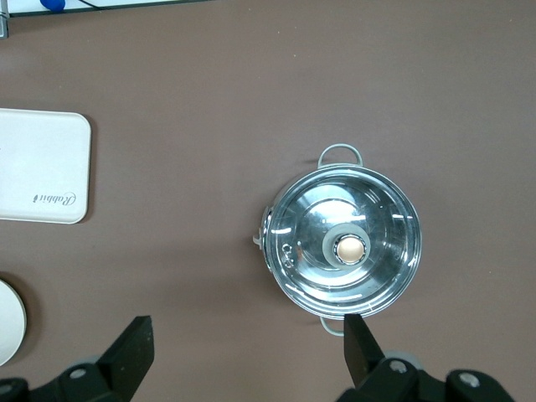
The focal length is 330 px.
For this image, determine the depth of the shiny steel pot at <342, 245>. 45.7 centimeters
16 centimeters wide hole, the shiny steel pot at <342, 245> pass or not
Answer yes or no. no
